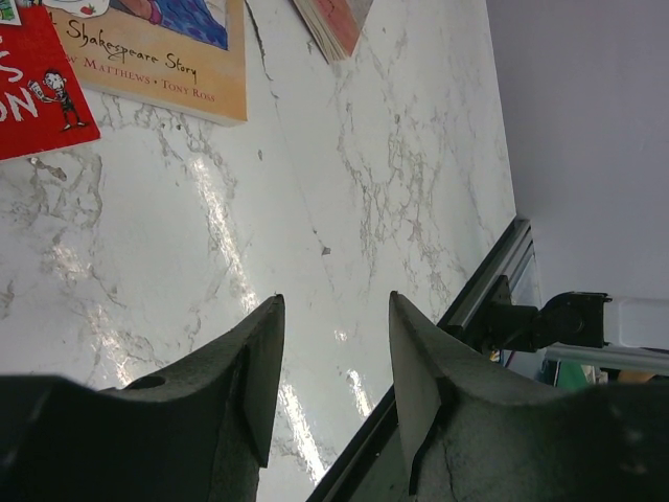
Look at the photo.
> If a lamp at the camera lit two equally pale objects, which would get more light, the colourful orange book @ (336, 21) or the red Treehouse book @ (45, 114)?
The red Treehouse book.
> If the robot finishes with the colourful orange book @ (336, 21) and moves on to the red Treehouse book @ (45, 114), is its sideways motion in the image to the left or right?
Left.
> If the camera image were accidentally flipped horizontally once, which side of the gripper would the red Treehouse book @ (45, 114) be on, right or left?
Right.
